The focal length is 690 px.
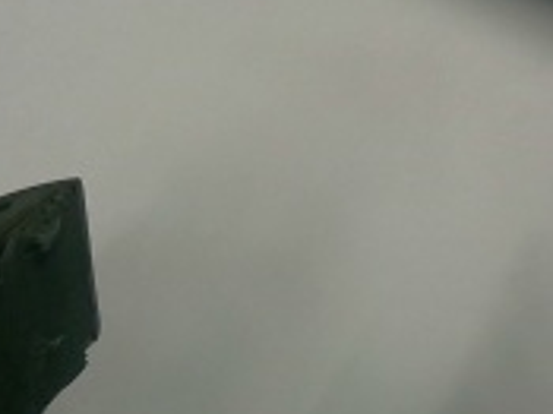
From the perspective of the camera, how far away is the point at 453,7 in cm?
21.0

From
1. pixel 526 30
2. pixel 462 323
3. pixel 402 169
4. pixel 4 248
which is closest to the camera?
pixel 4 248

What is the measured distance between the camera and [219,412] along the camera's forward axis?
151 millimetres

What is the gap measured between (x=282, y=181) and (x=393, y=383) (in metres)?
0.059

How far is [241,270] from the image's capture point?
16.7 centimetres

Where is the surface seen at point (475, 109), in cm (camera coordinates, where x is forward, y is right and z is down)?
(18.9, 5.7, -2.8)

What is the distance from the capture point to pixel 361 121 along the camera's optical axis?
0.617 ft

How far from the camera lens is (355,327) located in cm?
15.8

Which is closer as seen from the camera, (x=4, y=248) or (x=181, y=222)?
(x=4, y=248)

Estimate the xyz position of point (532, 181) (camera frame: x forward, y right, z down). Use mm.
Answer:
(175, 68, -7)

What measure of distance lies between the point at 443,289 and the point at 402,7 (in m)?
0.096

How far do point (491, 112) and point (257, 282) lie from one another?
0.269 ft

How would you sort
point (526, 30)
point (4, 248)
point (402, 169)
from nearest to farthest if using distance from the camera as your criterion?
point (4, 248), point (402, 169), point (526, 30)

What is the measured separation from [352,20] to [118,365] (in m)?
0.120

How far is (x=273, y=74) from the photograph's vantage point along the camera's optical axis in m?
0.198

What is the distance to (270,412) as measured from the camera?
15.0cm

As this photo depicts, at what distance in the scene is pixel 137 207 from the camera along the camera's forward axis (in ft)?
0.583

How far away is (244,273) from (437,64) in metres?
0.086

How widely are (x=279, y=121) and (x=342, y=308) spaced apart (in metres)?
0.057

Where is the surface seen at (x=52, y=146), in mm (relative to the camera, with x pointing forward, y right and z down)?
(189, -58, -16)

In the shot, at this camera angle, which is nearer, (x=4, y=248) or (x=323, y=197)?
(x=4, y=248)

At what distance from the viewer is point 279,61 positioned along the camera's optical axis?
0.201 metres

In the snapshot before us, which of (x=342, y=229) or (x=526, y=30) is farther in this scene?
(x=526, y=30)
